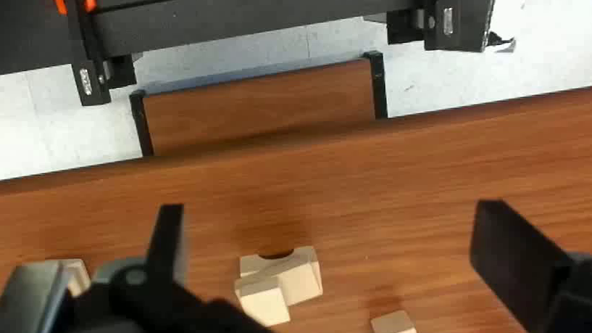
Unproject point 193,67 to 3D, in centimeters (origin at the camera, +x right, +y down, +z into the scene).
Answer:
(-22.5, -21.7, 114.0)

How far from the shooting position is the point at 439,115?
0.43 meters

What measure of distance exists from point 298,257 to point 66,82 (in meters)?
0.89

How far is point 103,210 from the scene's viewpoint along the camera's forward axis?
41.8 centimetres

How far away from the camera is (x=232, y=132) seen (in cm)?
111.7

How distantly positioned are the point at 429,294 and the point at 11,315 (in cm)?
41.5

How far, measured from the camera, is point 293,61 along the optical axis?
1.15 metres

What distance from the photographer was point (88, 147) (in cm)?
115.6

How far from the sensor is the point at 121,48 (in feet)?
1.36

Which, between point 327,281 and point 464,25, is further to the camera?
point 327,281

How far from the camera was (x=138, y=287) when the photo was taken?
4.25 inches

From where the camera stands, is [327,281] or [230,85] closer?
[327,281]

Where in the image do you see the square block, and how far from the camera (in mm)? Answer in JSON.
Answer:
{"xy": [394, 325], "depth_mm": 460}

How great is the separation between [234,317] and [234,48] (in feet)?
3.57

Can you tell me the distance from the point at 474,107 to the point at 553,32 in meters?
0.89

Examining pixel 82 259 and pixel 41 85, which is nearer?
pixel 82 259

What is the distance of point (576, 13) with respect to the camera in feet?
3.88

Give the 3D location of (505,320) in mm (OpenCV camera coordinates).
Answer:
(179, 132, 480)
